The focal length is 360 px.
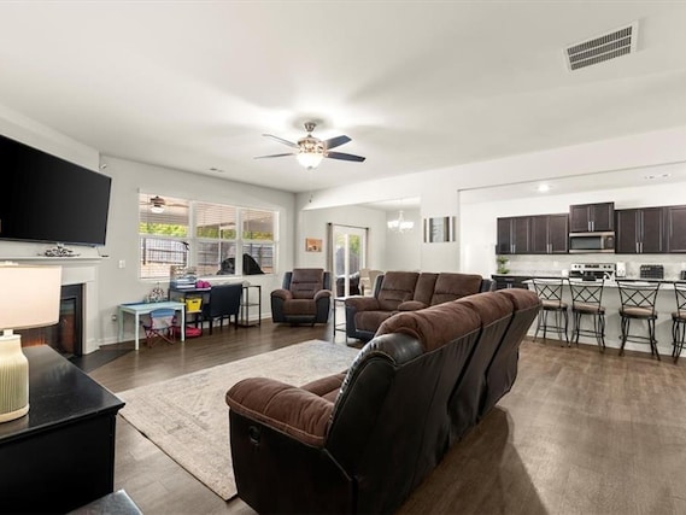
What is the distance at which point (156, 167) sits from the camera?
5.76 meters

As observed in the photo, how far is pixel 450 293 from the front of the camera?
500 cm

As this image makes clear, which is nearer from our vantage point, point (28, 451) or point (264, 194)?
point (28, 451)

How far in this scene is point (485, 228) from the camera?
8.62m

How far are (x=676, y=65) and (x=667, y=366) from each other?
129 inches

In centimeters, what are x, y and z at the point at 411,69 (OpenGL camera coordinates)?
(52, 142, -272)

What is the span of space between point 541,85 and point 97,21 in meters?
3.19

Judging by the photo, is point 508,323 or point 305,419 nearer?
point 305,419

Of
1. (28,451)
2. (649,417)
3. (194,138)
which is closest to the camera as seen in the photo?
(28,451)

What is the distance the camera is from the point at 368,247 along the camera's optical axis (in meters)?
10.3

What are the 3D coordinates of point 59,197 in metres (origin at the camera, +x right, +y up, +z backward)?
(-3.05, 0.65, -4.02)

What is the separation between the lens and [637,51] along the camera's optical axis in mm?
2409

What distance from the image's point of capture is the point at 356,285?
933cm

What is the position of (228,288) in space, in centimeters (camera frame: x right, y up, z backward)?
(-184, -51, -590)

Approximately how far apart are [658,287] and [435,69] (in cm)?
416

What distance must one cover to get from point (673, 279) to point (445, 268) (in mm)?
4436

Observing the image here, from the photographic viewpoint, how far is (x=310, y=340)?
533cm

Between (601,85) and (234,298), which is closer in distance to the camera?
(601,85)

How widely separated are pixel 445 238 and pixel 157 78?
4309mm

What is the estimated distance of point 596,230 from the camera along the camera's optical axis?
277 inches

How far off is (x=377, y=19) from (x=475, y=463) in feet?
9.02

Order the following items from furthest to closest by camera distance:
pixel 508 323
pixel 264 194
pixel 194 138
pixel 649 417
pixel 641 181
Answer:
1. pixel 264 194
2. pixel 641 181
3. pixel 194 138
4. pixel 649 417
5. pixel 508 323

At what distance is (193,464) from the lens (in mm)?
2205
